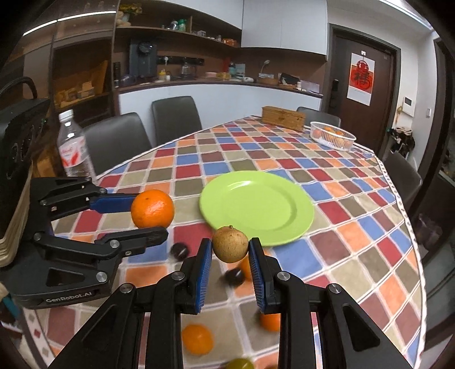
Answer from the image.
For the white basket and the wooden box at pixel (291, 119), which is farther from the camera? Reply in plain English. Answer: Between the white basket and the wooden box at pixel (291, 119), the one lying at greater depth is the wooden box.
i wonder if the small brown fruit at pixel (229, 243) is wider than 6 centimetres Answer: No
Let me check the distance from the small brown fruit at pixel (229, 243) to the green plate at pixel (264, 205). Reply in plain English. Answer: A string stretched from the small brown fruit at pixel (229, 243) to the green plate at pixel (264, 205) would measure 24.2 centimetres.
